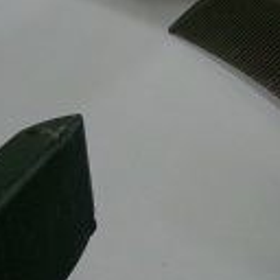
Measured in 3D, the distance from the spot at column 60, row 58 to the spot at column 33, row 36 is 3 cm.
From the viewpoint of this photo, the spot at column 130, row 55 is 26 cm away.
Looking at the spot at column 60, row 58 and the spot at column 117, row 117, the one further back is the spot at column 60, row 58.
